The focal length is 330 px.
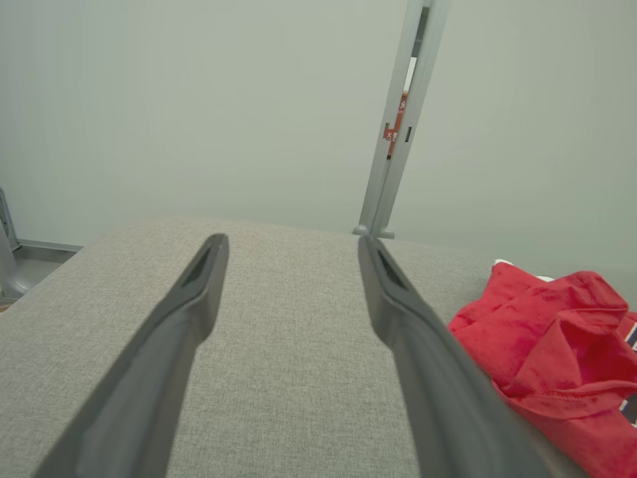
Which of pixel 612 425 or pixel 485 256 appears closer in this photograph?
pixel 612 425

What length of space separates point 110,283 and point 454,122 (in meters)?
0.752

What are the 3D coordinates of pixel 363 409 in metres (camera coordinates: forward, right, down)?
(0.242, 0.032, 0.124)

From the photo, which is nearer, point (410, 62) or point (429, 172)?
point (410, 62)

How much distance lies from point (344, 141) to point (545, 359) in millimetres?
607

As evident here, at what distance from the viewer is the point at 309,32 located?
2.135 ft

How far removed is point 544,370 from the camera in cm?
24.8

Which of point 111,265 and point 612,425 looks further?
point 111,265

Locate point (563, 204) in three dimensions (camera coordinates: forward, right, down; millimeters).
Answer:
(868, 611, -89)

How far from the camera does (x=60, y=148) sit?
2.335ft

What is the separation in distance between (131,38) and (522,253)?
107.7 cm

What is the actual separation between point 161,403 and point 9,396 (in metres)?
0.247

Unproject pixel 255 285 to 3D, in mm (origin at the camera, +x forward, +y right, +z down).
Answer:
(345, -67, 49)

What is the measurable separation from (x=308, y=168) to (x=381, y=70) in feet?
0.854

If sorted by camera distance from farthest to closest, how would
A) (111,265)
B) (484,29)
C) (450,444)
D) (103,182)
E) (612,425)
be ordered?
(103,182) → (484,29) → (111,265) → (612,425) → (450,444)

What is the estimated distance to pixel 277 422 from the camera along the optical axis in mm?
223

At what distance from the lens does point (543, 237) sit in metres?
0.909

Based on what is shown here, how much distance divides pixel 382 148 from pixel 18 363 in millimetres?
741

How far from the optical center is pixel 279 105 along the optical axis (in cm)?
71.2

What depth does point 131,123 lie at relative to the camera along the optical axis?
2.303 ft

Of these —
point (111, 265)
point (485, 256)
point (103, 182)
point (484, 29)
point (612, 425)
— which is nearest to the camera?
point (612, 425)

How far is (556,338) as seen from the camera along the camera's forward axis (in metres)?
0.255

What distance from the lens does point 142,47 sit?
63.3cm
